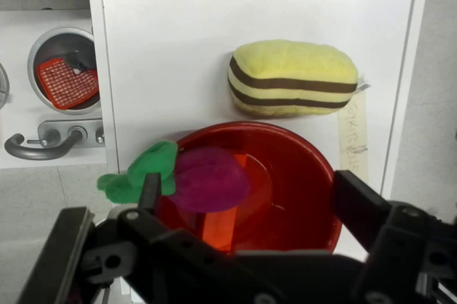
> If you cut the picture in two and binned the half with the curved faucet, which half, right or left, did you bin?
Left.
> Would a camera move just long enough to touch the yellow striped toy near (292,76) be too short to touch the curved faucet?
Yes.
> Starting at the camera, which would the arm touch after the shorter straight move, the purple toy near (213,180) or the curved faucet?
The purple toy.
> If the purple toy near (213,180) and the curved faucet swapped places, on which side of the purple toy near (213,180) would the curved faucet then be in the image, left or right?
Right.
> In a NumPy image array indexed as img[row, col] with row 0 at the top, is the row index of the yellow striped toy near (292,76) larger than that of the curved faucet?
No.
